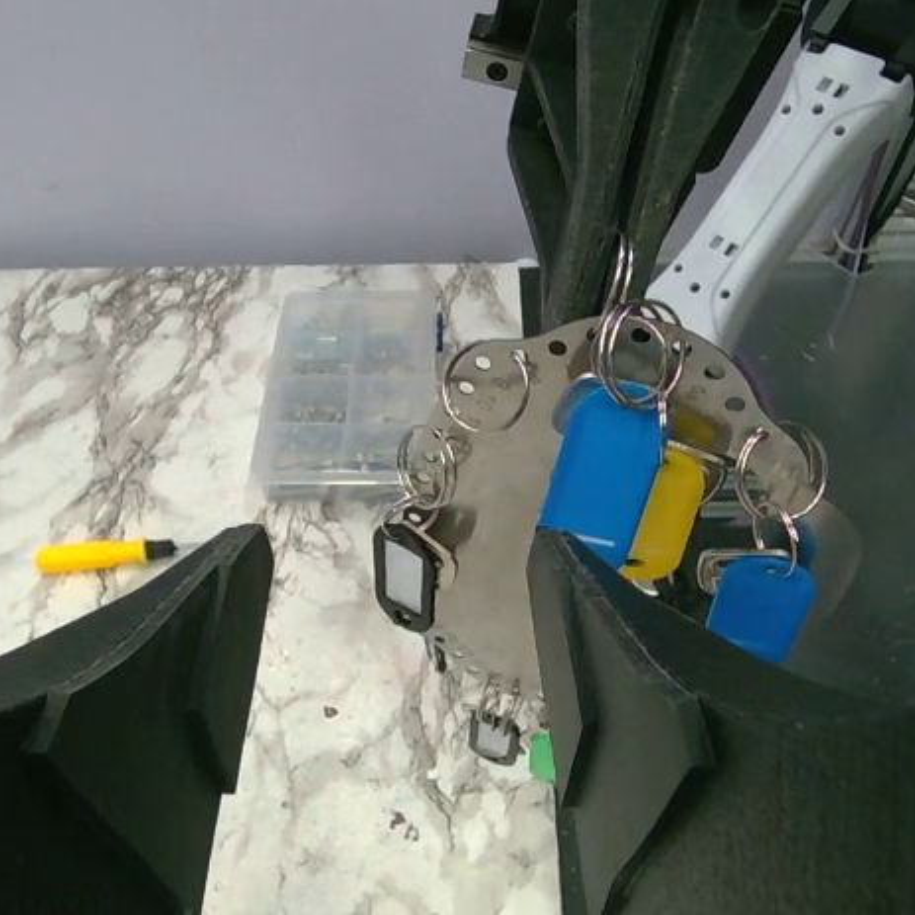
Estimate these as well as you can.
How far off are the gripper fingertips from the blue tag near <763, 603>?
~96 millimeters

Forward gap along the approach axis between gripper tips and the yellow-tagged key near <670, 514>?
~23 millimeters

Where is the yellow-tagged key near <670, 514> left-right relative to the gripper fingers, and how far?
62 millimeters right

